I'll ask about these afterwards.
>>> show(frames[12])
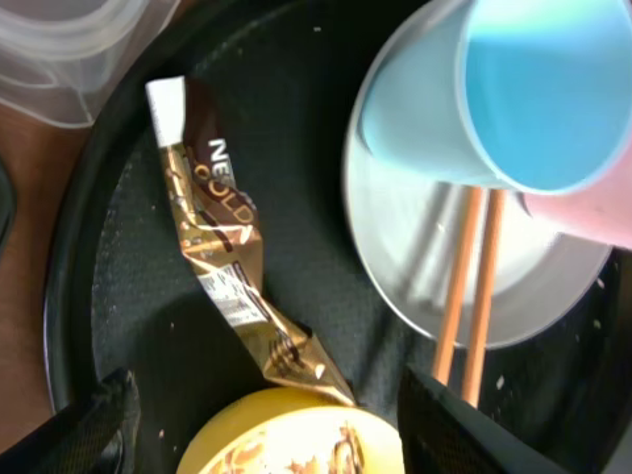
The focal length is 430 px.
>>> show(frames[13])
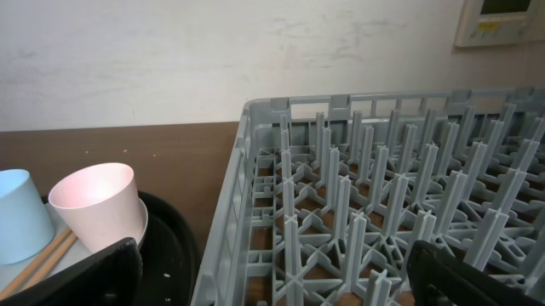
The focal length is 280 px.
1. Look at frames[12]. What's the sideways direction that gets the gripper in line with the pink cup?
Right.
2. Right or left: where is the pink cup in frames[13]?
Left.
